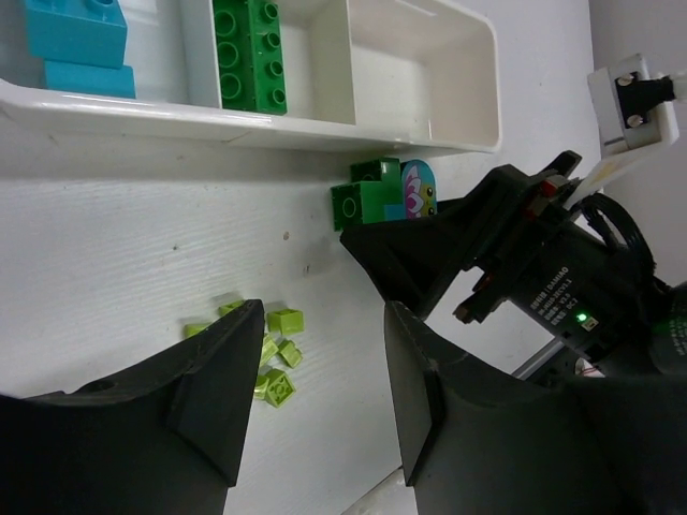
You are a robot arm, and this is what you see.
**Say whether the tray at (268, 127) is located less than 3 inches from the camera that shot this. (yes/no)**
No

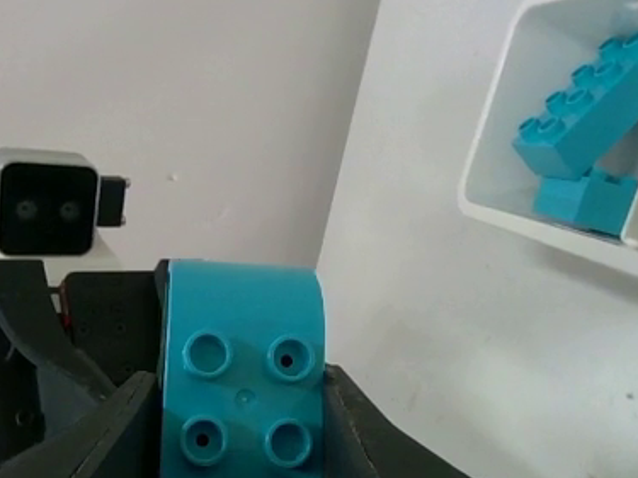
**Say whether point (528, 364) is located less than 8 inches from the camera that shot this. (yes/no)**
No

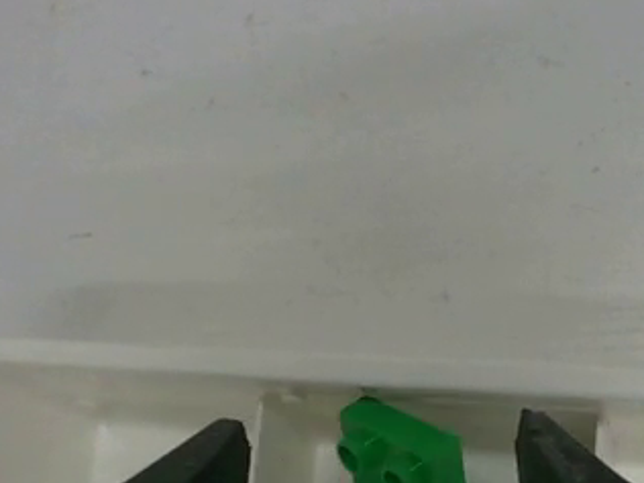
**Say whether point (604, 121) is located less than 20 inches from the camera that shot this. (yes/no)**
Yes

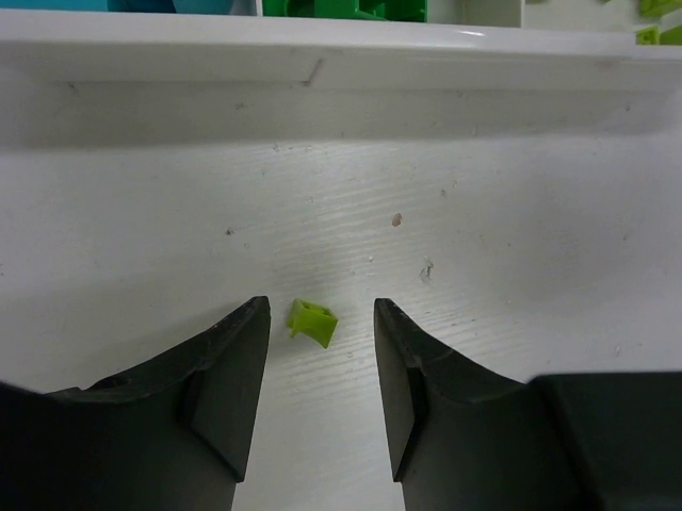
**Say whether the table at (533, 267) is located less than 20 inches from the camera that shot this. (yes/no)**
Yes

